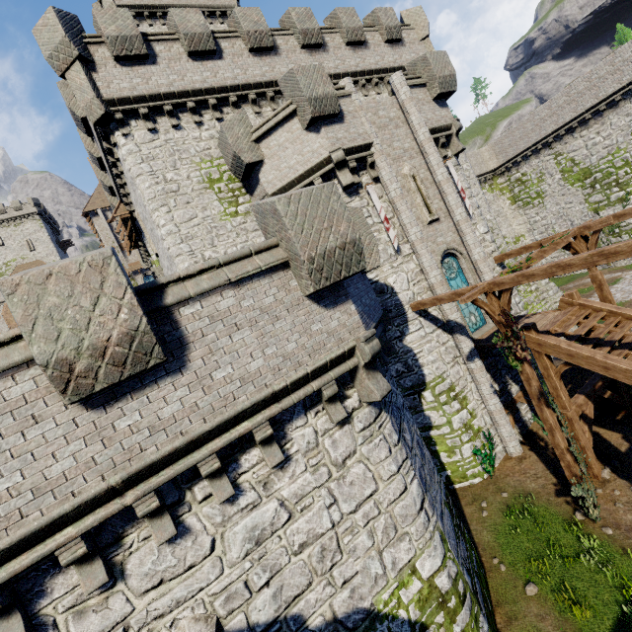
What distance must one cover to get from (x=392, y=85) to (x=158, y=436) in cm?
1642

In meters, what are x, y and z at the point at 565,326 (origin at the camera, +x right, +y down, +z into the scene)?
(8.74, 0.36, 11.07)

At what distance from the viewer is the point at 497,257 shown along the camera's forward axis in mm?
15117

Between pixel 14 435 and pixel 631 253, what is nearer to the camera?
pixel 14 435

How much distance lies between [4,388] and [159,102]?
13.7m

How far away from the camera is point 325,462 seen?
20.8 ft

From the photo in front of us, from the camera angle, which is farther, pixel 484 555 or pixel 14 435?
pixel 484 555

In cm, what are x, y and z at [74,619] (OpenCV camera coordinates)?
(-349, 438, 456)

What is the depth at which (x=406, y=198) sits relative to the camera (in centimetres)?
1292

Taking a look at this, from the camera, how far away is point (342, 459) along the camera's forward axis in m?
6.50

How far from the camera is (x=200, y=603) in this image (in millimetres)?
5180

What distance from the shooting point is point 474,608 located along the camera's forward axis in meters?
7.33

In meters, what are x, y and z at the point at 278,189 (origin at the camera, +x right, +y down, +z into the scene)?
(-1.51, -5.19, 12.92)

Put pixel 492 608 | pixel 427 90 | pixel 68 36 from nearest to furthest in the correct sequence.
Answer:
pixel 492 608 < pixel 68 36 < pixel 427 90

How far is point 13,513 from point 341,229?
6.40m

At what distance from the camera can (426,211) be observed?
45.3 feet

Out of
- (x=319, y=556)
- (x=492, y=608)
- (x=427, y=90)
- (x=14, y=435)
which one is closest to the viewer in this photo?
(x=14, y=435)

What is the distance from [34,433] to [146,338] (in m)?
1.90

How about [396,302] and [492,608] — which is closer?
[492,608]

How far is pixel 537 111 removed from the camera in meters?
29.1

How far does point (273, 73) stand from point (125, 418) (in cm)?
1740

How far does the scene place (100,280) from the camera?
4.45m

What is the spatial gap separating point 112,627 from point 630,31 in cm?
11745
